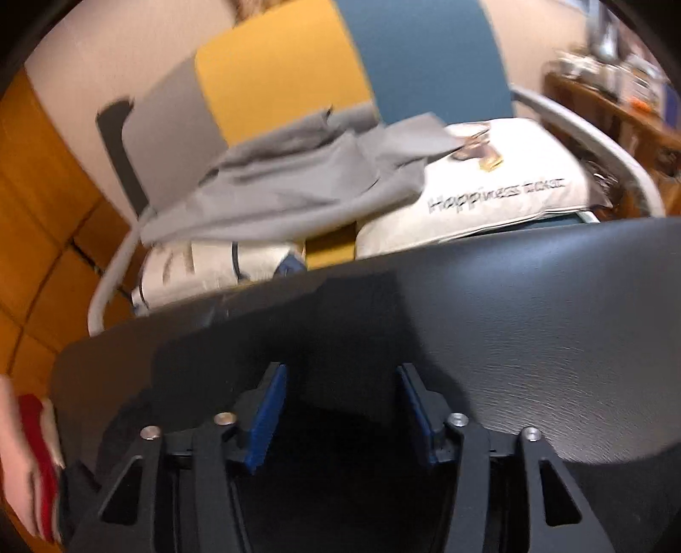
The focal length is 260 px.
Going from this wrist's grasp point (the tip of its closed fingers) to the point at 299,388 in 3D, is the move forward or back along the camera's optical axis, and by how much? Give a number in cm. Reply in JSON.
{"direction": "forward", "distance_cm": 2.3}

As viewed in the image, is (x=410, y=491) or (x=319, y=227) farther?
(x=319, y=227)

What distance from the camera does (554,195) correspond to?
0.314 metres

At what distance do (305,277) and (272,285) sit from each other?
3.1 cm

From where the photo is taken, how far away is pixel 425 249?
194 mm

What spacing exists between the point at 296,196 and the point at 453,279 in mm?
339

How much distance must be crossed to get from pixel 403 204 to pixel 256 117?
0.455 metres

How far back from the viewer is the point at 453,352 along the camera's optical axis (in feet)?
0.469

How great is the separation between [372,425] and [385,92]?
2.128 ft

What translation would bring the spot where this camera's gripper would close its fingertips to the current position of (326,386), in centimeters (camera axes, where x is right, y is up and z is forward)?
(-0.9, -1.6, 1.9)

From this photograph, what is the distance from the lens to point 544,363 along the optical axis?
11.9 cm

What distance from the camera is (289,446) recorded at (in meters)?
0.130

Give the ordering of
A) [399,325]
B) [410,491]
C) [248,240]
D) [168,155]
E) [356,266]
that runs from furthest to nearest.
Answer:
[168,155] → [248,240] → [356,266] → [399,325] → [410,491]

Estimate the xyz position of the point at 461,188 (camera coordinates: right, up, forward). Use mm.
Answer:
(190, 173, 357)

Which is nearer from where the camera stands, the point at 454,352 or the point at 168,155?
the point at 454,352

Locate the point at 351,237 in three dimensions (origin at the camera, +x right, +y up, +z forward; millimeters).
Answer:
(19, 111, 467)

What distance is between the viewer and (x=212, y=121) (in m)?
0.517

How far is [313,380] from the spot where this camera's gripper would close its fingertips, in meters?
0.033

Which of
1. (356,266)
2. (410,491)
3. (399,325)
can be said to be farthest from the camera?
(356,266)

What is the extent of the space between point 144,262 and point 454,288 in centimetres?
73.9

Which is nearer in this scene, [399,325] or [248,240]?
[399,325]

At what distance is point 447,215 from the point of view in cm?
37.0

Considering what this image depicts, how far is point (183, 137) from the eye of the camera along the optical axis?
544 millimetres

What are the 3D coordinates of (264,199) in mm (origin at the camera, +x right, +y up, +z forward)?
(-142, 183, 449)

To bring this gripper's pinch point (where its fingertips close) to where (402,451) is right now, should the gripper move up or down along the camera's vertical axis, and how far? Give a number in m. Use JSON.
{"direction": "down", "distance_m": 0.042}

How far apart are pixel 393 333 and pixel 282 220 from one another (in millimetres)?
342

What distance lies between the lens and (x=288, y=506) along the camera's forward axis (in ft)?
0.347
